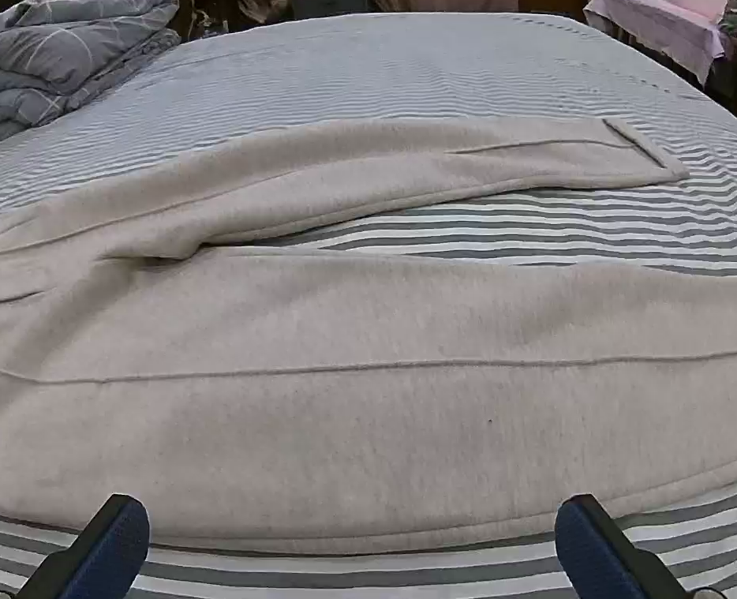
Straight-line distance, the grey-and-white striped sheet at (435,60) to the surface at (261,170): 515 millimetres.
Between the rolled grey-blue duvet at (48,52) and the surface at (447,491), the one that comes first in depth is the surface at (447,491).
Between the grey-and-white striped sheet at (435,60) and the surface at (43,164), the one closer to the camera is the surface at (43,164).
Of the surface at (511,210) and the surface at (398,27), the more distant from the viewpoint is the surface at (398,27).
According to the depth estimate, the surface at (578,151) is 474 millimetres from the camera.
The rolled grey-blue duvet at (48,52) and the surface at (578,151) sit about 1072 millimetres from each other.
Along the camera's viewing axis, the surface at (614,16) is 2173 millimetres out.
